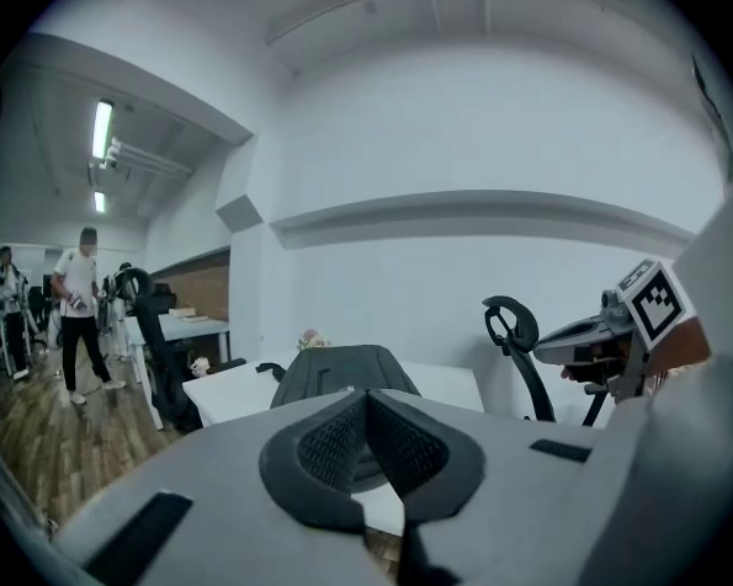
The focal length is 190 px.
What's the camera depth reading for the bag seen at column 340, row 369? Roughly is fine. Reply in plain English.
I'd say 51 cm.
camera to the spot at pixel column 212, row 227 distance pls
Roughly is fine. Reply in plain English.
That's 145 cm.
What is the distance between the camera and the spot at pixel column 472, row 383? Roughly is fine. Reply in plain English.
About 51 cm from the camera.
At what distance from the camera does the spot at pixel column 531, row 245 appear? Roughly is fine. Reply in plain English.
Roughly 69 cm from the viewpoint.
